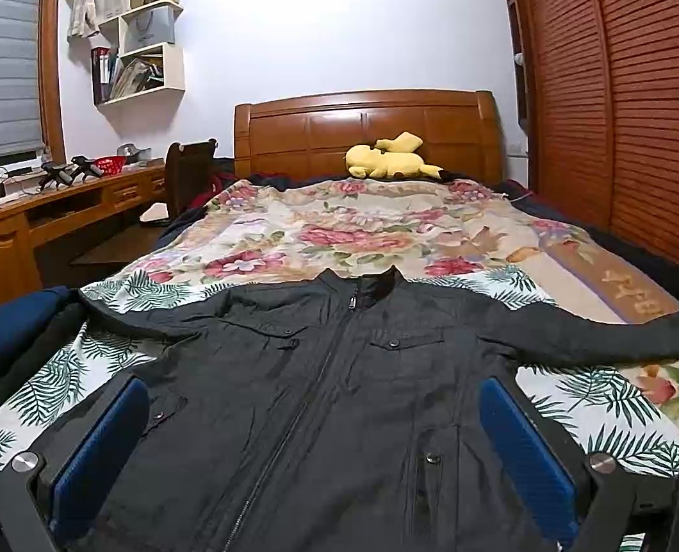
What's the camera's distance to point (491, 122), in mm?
1836 millimeters
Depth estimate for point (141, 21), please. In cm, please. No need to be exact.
168 centimeters
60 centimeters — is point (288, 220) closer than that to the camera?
nope
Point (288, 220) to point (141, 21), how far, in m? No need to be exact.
1.58 meters
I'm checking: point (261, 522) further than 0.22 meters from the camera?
yep
